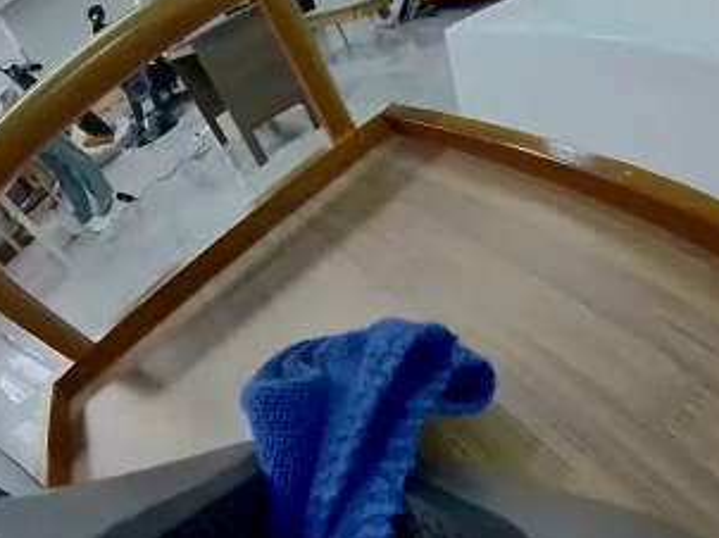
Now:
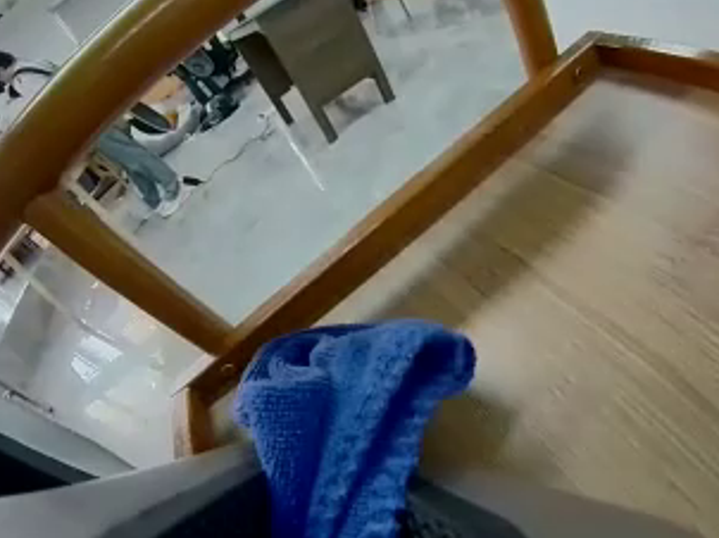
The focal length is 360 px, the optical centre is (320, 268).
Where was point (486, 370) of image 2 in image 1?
[222, 375]
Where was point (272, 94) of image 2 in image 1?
[207, 114]
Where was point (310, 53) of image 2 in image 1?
[242, 79]
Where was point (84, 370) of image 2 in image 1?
[13, 389]
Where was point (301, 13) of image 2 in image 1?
[233, 41]
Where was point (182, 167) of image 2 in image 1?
[116, 182]
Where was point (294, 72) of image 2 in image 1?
[226, 96]
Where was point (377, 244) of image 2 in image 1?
[185, 282]
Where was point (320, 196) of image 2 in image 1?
hidden
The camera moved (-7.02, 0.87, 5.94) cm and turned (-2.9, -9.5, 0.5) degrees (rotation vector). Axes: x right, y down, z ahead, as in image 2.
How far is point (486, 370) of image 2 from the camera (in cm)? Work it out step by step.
Match in image 1: (222, 375)
Lens distortion: too large to triangulate
Depth ≈ 10.7 cm
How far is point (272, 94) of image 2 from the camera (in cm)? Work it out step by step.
Match in image 1: (207, 114)
Lens distortion: too large to triangulate
Depth ≈ 209.0 cm
